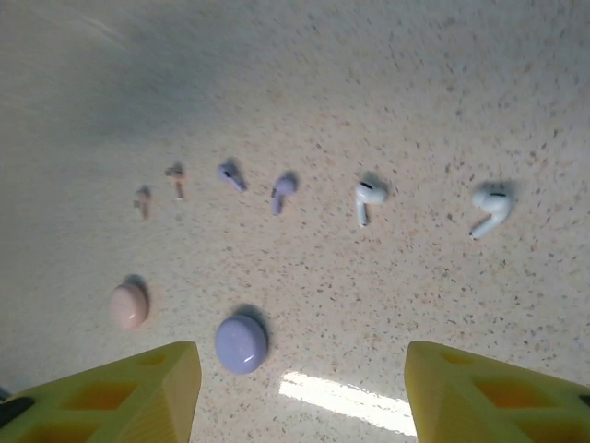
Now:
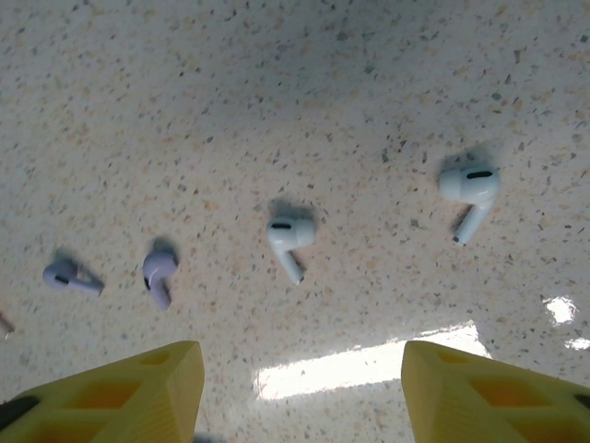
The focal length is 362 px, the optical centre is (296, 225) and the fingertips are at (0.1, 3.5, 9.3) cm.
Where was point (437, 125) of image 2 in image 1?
[487, 160]
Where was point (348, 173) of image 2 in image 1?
[421, 171]
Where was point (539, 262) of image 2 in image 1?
[523, 273]
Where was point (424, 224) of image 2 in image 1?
[455, 219]
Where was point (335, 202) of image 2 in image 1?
[405, 186]
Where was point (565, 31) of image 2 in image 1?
out of view
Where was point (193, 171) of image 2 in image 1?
[329, 138]
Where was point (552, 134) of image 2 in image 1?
[561, 189]
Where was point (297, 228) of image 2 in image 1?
[375, 191]
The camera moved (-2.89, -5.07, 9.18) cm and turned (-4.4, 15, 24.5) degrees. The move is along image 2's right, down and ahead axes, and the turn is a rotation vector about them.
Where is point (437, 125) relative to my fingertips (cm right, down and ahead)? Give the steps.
In image 1: (487, 160)
Lens distortion: small
Corrected for the turn = (487, 160) rotated by (4.4, -15, -24.5) degrees = (338, 88)
Parallax in x = 338 - 437 = -99 px
Pixels from centre = 338 - 296 = 42 px
Depth = (focal length * move right - pixels from centre * move ahead) / parallax = (362 * (-2.89) - 42 * 9.18) / (-99) = (-1046.18 - 385.56) / (-99) = -1431.74 / (-99) = 14.5 cm
Right of the camera = (x - centre x) * depth / focal length = (437 - 296) * 14.5 / 362 = 5.6 cm
Down from the camera = (y - centre y) * depth / focal length = (125 - 225) * 14.5 / 362 = -4.0 cm
Offset = (right, down, depth) - fingertips = (5.6, -4.0, 14.5) - (0.1, 3.5, 9.3) = (5.5, -7.5, 5.2) cm
Would the fingertips close on that exact spot? no
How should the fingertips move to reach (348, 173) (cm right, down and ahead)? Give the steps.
In image 1: (421, 171)
Lens distortion: small
Corrected for the turn = (421, 171) rotated by (4.4, -15, -24.5) degrees = (288, 119)
Parallax in x = 288 - 348 = -60 px
Pixels from centre = 288 - 296 = -8 px
Depth = (focal length * move right - pixels from centre * move ahead) / parallax = (362 * (-2.89) - (-8) * 9.18) / (-60) = (-1046.18 - (-73.44)) / (-60) = -972.74 / (-60) = 16.2 cm
Right of the camera = (x - centre x) * depth / focal length = (348 - 296) * 16.2 / 362 = 2.3 cm
Down from the camera = (y - centre y) * depth / focal length = (173 - 225) * 16.2 / 362 = -2.3 cm
Offset = (right, down, depth) - fingertips = (2.3, -2.3, 16.2) - (0.1, 3.5, 9.3) = (2.2, -5.8, 6.9) cm
Would the fingertips close on that exact spot? no
